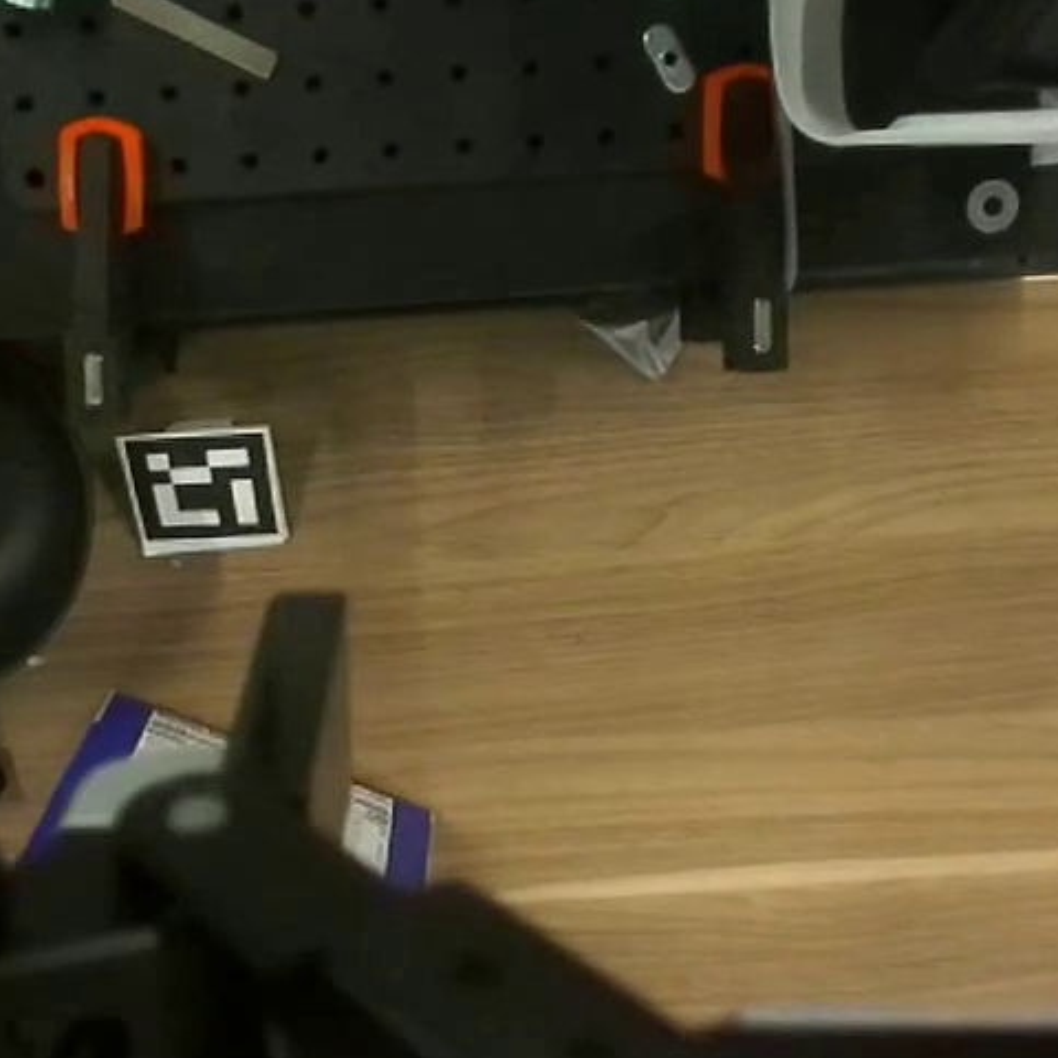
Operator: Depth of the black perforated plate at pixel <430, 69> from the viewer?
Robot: 58 centimeters
